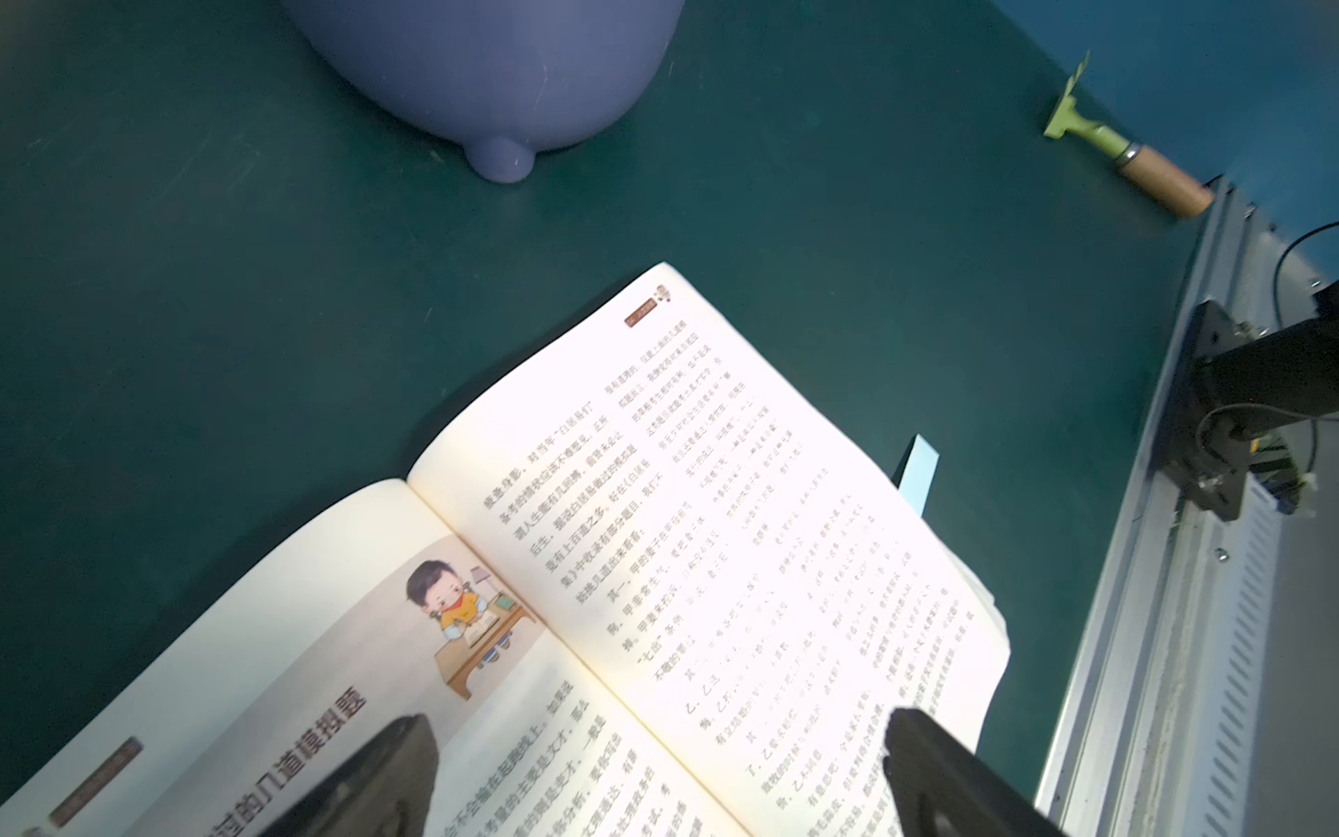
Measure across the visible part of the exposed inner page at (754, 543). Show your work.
Real span: about 16.3 cm
Endpoints: (610, 686), (854, 446)
Apparent span = sqrt((854 - 610)^2 + (686 - 446)^2) = 342 px
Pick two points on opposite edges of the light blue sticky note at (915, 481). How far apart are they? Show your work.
Real span: about 3.8 cm
Endpoints: (909, 503), (927, 441)
Apparent span = sqrt((927 - 909)^2 + (503 - 441)^2) = 65 px
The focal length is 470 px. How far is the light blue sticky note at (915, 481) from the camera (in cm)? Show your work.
Depth = focal length * real span / apparent span = 470 * 3.8 / 65 = 27.5 cm
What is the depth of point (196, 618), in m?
0.159
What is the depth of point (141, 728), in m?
0.137
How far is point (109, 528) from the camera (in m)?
0.160
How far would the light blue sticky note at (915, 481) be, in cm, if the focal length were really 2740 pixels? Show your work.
Depth = focal length * real span / apparent span = 2740 * 3.8 / 65 = 160.2 cm
